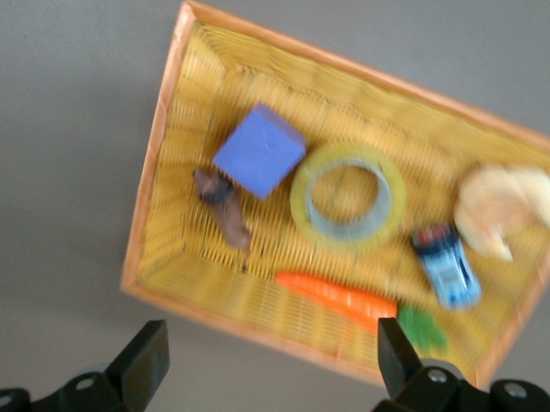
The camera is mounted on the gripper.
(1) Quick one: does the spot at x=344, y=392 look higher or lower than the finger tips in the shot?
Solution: Lower.
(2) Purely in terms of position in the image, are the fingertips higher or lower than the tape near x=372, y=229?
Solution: Lower.
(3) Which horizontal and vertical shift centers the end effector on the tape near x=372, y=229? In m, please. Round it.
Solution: 0.09 meters to the right / 0.00 meters up.
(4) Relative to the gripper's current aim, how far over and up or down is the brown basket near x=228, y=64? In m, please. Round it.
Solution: 0.05 meters to the left / 0.16 meters up.
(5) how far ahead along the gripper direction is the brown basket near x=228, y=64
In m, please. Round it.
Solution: Approx. 0.20 meters.
